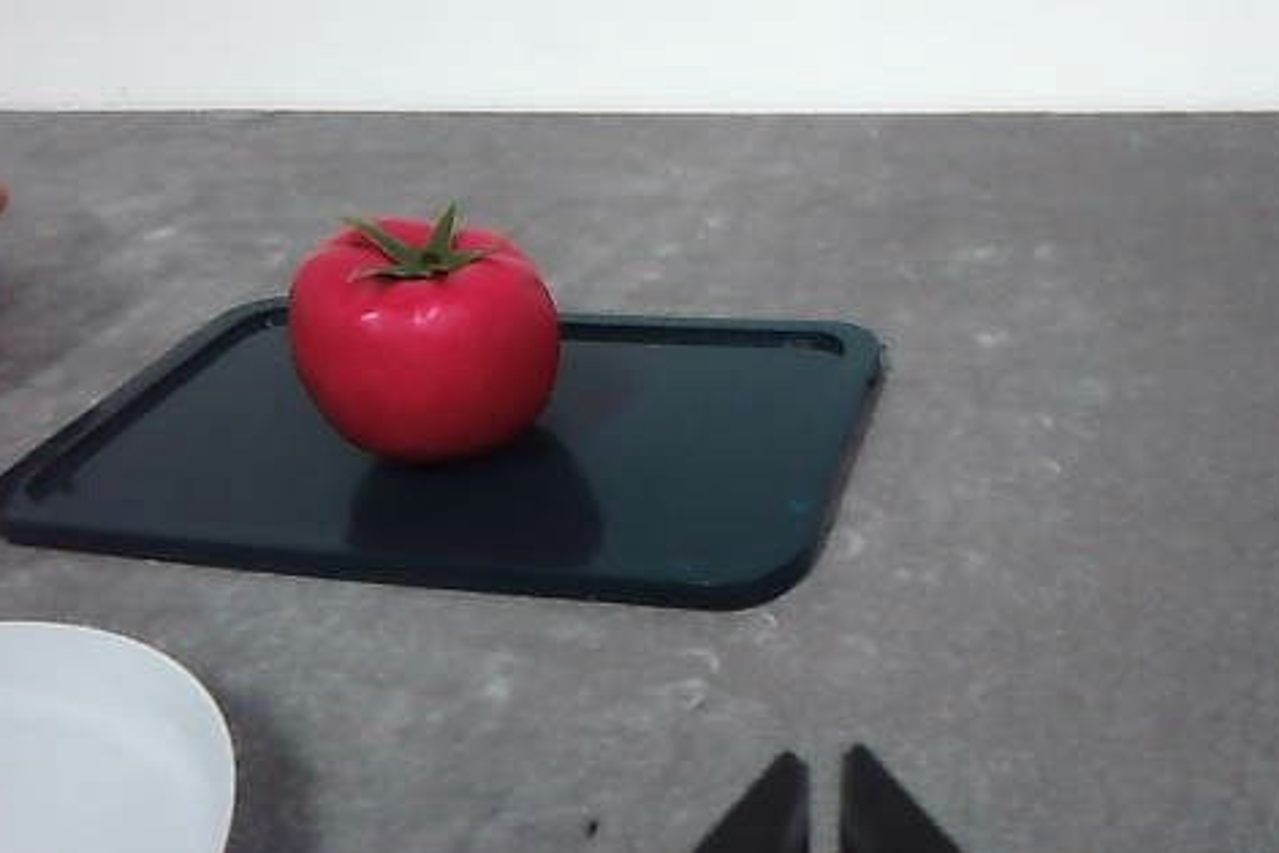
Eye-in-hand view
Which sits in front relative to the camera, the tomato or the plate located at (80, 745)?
The plate is in front.
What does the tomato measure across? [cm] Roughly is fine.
8 centimeters wide.
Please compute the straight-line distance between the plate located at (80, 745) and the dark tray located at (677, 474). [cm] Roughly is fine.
Just about 17 centimeters.
